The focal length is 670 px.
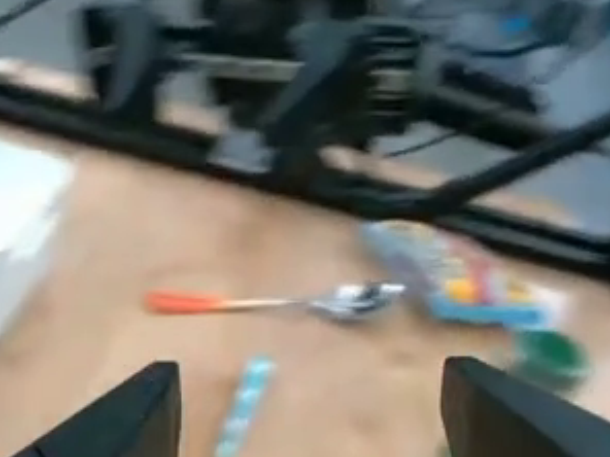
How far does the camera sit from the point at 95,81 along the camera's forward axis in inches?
14.60

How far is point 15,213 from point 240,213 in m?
0.22

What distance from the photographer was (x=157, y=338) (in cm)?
45.9

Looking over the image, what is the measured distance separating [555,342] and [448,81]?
2.104 ft

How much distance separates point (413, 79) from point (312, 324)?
0.25 meters

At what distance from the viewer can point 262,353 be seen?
1.568ft

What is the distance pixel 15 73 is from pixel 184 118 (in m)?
0.21

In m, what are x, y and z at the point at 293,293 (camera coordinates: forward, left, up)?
(0.554, 0.011, -0.054)

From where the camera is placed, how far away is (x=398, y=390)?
48.8cm

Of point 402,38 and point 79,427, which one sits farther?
point 402,38

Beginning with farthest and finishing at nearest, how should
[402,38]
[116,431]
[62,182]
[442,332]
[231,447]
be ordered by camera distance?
[442,332] → [62,182] → [231,447] → [402,38] → [116,431]

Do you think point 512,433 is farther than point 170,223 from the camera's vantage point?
No

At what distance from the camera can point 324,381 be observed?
47.1 centimetres

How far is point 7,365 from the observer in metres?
0.40

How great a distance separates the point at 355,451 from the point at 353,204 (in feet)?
1.06

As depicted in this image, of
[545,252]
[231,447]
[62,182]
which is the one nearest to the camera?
[231,447]

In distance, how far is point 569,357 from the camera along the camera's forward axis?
1.269 feet

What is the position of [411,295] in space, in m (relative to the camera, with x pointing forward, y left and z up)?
(0.597, -0.092, -0.060)

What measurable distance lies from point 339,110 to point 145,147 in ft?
1.33

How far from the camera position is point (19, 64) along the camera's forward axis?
0.79 metres

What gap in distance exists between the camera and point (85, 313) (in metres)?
0.46

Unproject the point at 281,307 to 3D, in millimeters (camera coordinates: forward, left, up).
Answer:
(532, 20, -64)

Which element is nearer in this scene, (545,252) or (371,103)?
(371,103)
